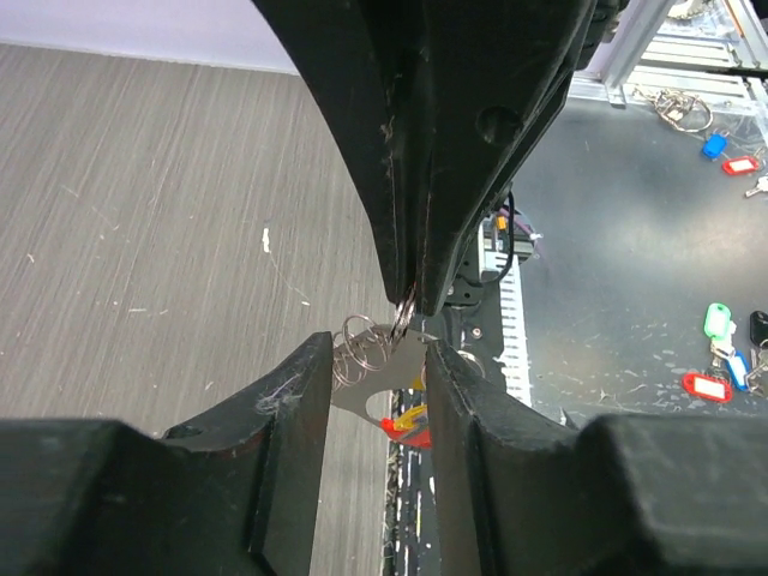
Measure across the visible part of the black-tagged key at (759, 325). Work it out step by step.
Physical size ≈ 4.1 cm
Edges: (759, 311), (759, 347)
Size in the image = 347 - 311 = 36 px
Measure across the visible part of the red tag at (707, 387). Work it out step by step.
Physical size ≈ 4.9 cm
Edges: (683, 381), (730, 394)
Size in the image = sqrt((730 - 683)^2 + (394 - 381)^2) = 49 px
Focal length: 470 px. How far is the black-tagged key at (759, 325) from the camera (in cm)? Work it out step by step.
Depth = focal length * physical size / size in the image = 470 * 4.1 / 36 = 53.5 cm
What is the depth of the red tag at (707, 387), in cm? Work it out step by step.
Depth = focal length * physical size / size in the image = 470 * 4.9 / 49 = 47.0 cm
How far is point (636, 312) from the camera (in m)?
0.516
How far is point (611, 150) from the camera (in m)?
0.630
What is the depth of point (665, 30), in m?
0.764
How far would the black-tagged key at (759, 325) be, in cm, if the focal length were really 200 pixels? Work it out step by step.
Depth = focal length * physical size / size in the image = 200 * 4.1 / 36 = 22.8 cm
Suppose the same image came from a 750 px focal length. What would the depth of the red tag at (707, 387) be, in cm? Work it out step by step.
Depth = focal length * physical size / size in the image = 750 * 4.9 / 49 = 75.0 cm
